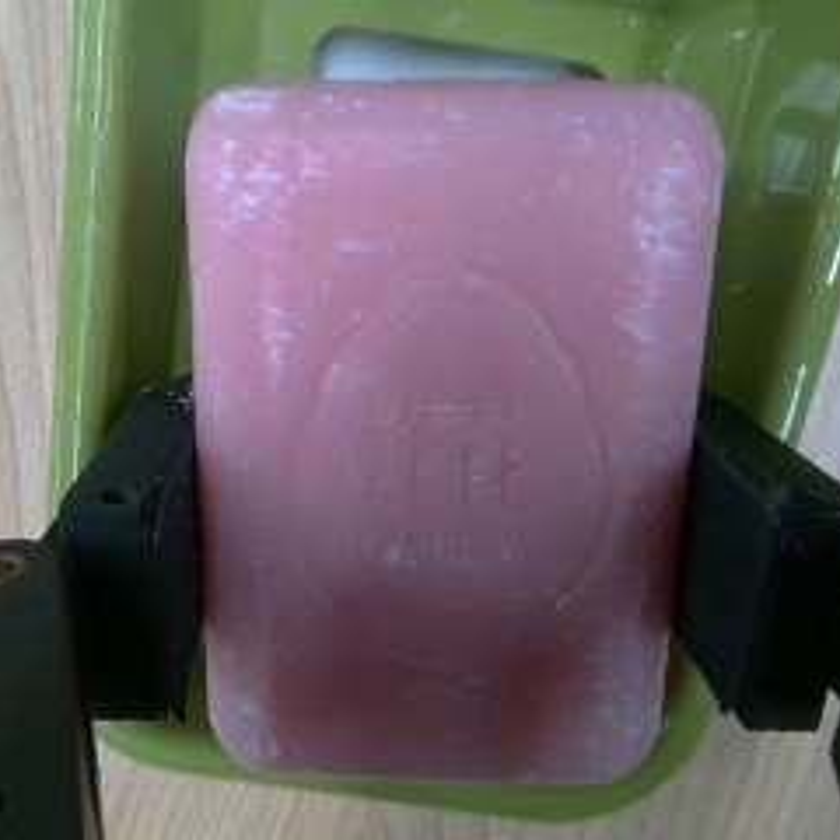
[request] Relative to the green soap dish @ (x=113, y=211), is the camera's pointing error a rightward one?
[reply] yes
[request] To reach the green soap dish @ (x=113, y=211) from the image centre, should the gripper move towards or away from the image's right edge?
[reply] away from
